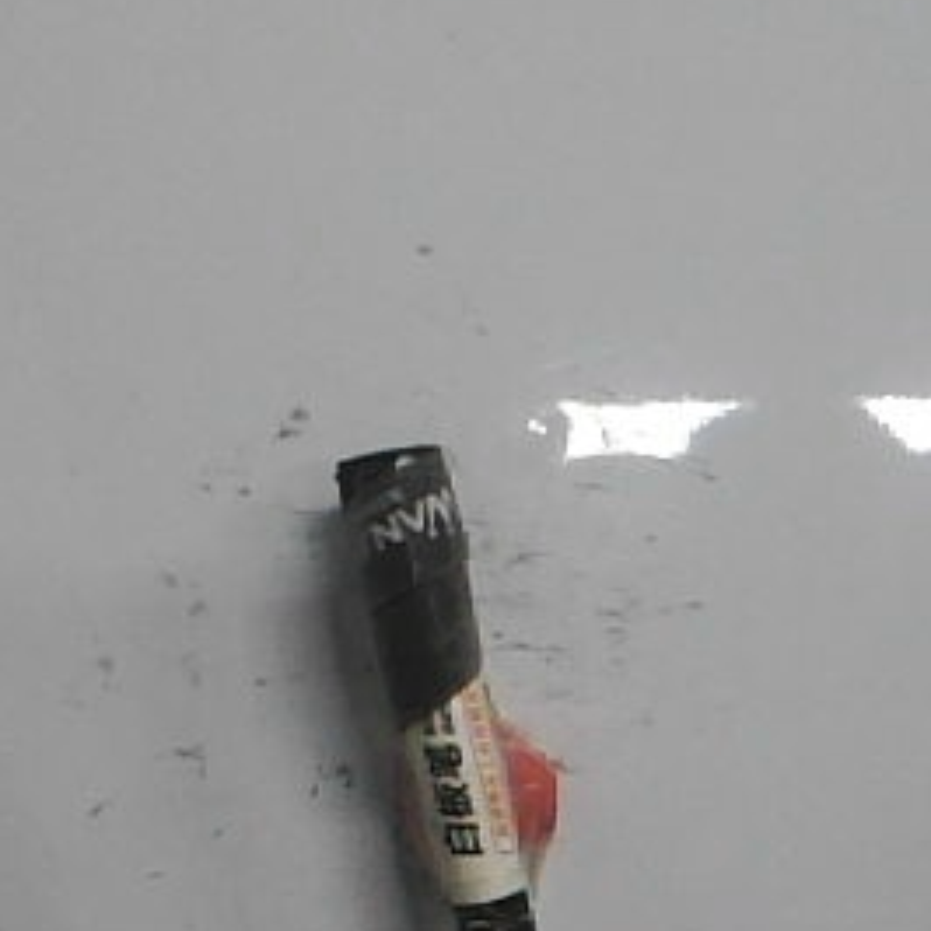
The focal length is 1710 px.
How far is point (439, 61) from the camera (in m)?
0.32
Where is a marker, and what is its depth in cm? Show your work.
Pixel: (400, 502)
Endpoints: (426, 835), (515, 815)
Apparent size = √((515 - 426)² + (835 - 815)²) = 91 px
Physical size ≈ 1.7 cm
Depth = focal length × physical size / apparent size = 1710 × 1.7 / 91 = 31.9 cm
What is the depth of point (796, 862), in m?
0.34
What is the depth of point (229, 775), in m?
0.34
